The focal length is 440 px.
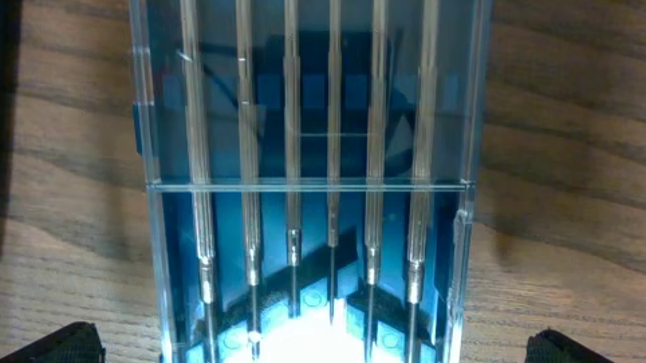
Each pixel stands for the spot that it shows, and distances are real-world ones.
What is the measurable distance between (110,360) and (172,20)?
0.305ft

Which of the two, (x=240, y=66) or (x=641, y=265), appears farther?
(x=641, y=265)

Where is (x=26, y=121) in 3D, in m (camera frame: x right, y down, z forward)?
(-0.073, -0.015, 0.105)

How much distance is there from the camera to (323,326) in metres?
0.109

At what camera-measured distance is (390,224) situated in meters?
0.101

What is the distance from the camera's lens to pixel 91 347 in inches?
3.55

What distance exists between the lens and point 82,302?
0.378 feet

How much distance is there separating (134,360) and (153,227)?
44 millimetres

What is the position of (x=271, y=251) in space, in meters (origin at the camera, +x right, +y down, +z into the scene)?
(-0.012, 0.017, 0.103)

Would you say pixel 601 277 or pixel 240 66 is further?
pixel 601 277

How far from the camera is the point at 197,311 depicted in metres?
0.107

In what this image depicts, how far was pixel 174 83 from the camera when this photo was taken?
93mm

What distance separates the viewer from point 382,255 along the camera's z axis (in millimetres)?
103

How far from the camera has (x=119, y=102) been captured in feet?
0.343

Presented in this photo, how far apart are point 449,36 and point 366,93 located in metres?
0.021

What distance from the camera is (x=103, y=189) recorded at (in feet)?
0.357

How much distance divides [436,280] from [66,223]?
95 mm

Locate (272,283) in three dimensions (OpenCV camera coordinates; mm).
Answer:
(-12, 25, 105)

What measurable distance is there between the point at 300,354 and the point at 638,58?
0.110 m

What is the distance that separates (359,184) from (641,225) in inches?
3.02
